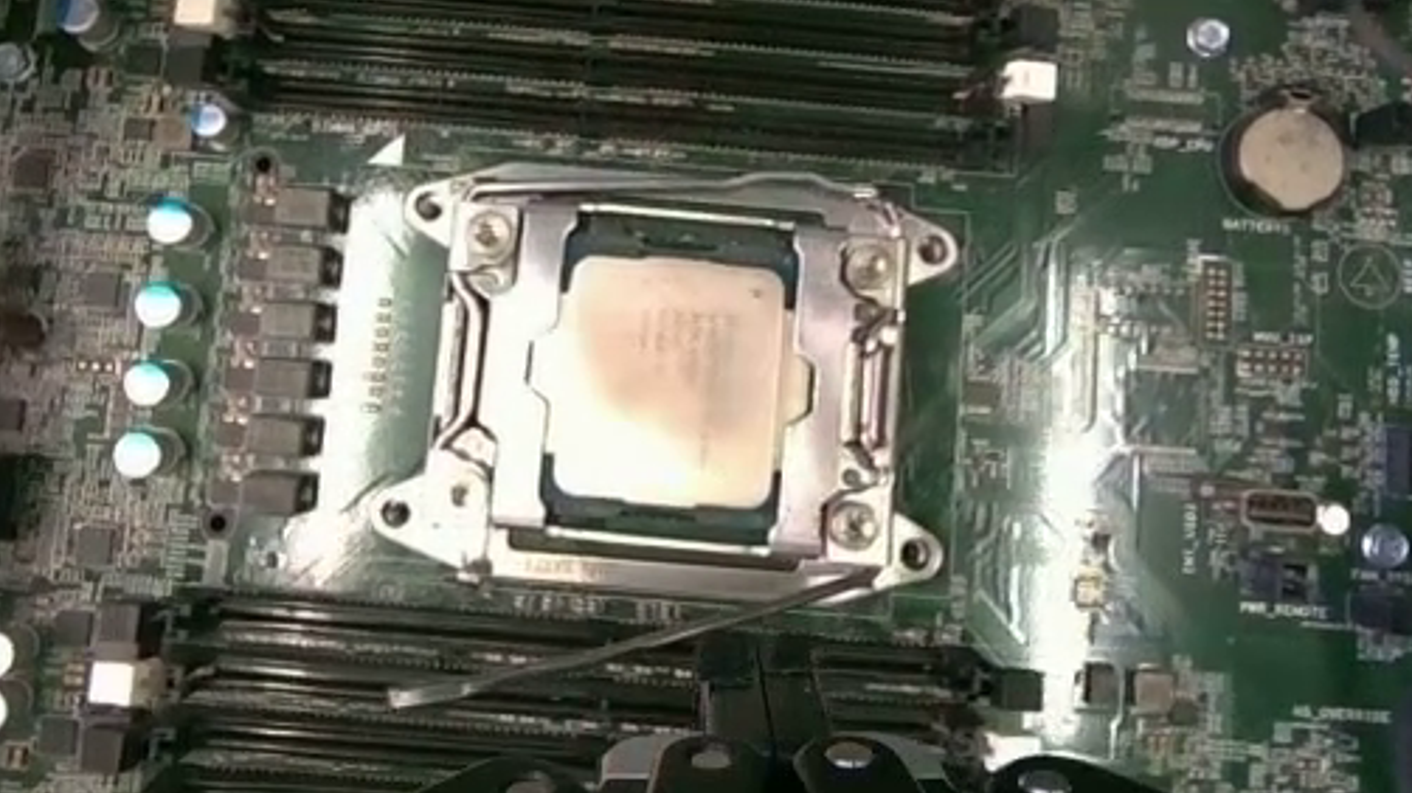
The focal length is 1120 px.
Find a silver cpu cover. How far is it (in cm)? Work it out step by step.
Pixel: (670, 403)
Endpoints: (439, 369), (896, 394)
Size in pixels = √((896 - 439)² + (394 - 369)²) = 458 px
True size ≈ 8.2 cm
Depth = focal length · true size / size in pixels = 1120 · 8.2 / 458 = 20.1 cm
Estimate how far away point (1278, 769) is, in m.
0.20
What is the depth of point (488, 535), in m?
0.20
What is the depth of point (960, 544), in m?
0.20
